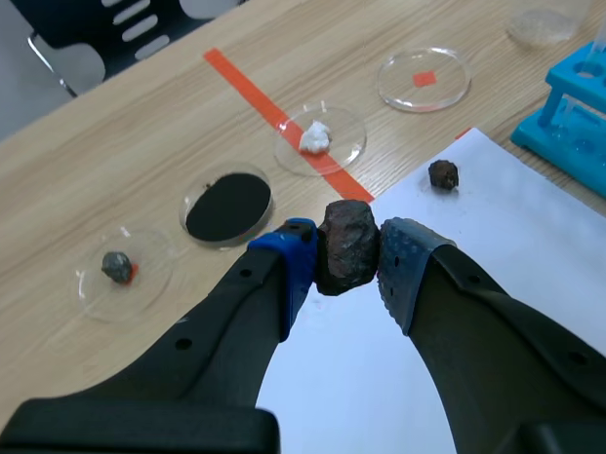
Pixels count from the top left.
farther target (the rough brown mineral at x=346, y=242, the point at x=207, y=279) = the point at x=207, y=279
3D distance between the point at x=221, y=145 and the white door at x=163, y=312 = not in this picture
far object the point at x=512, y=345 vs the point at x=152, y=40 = the point at x=152, y=40
